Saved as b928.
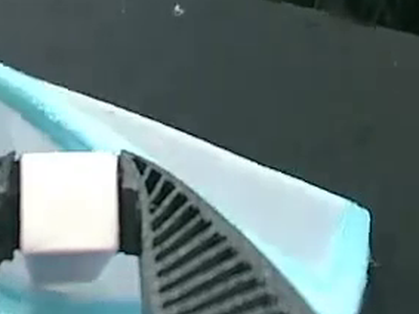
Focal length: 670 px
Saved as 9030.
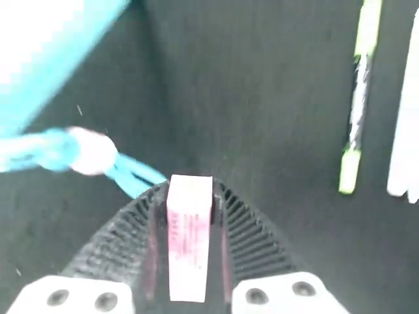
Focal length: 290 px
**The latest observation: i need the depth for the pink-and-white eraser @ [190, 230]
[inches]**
Roughly 4.7in from the viewpoint.

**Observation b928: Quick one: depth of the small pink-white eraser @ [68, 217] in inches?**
Estimated at 4.7in.

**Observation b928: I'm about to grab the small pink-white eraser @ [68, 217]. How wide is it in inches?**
I'd say 0.7in.

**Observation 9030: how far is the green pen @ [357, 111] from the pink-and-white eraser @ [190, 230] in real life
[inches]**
Approximately 6.4in.

